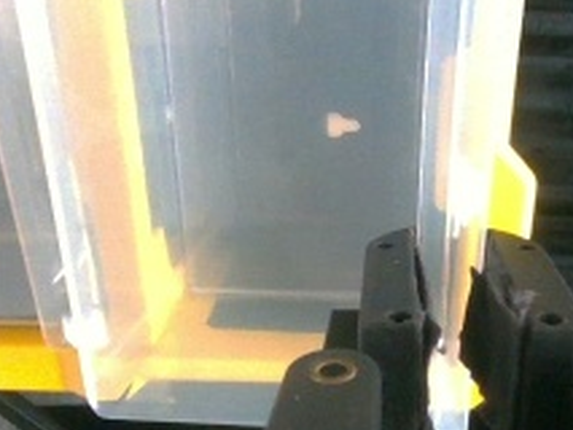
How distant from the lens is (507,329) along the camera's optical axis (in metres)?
0.079

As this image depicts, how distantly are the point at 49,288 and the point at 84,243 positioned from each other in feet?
0.048

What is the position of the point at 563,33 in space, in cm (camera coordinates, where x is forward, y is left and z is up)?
(173.5, -86.3, 57.2)

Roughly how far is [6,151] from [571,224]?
208.8 centimetres

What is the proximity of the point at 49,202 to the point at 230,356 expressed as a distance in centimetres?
5.9

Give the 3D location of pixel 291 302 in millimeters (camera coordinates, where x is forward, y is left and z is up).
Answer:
(175, -2, -26)

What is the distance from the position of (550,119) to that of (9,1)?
1.971 m

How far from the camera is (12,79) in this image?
0.123 m

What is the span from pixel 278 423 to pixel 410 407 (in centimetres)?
2.4

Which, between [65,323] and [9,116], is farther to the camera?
[65,323]

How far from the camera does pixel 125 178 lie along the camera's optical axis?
6.00 inches

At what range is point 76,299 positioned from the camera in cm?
16.3

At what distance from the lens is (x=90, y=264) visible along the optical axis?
6.44 inches

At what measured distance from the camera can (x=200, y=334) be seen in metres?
0.174

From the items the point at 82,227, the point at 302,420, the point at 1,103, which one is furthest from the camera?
the point at 82,227

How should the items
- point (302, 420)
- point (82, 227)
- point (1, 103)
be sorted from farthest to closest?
point (82, 227) → point (1, 103) → point (302, 420)

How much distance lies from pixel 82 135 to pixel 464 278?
0.090 metres

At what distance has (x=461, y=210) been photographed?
0.102m

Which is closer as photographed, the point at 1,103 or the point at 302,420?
the point at 302,420

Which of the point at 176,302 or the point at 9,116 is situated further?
the point at 176,302

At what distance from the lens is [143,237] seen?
0.165 meters

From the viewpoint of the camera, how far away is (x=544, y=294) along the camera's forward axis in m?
0.079

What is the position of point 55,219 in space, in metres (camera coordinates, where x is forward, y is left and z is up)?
(0.157, 0.056, -0.001)
